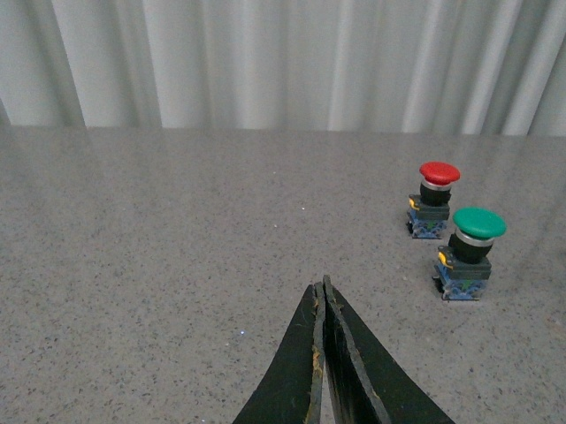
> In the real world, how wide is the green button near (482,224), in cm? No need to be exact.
4
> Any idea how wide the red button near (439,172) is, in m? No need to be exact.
0.04
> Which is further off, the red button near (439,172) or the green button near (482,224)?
red button
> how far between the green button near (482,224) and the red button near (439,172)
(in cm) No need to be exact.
9
